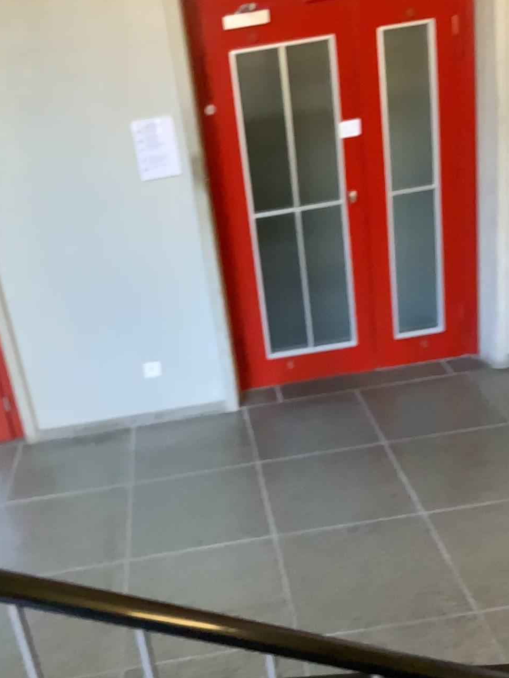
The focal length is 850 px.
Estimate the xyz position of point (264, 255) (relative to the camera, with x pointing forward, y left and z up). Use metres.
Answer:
(4.97, -0.06, 0.48)

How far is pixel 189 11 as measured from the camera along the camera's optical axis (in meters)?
4.39

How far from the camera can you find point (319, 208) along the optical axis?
492 cm

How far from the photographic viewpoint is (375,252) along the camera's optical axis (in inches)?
197

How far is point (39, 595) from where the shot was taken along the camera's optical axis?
106 cm

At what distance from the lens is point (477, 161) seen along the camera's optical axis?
4.73m

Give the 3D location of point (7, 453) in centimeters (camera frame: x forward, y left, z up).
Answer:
(484, 143, -66)

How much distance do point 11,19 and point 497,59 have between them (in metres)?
2.46

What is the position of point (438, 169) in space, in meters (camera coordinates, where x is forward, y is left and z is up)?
(4.87, -1.03, 0.95)

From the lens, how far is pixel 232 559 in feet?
11.9

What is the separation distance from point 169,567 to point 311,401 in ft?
5.48

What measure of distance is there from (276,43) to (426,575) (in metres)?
2.84

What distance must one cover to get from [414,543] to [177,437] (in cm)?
166

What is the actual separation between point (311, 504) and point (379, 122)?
217cm

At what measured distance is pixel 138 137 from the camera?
4455mm

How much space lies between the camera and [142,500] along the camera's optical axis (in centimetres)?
416

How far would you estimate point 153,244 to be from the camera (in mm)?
4672
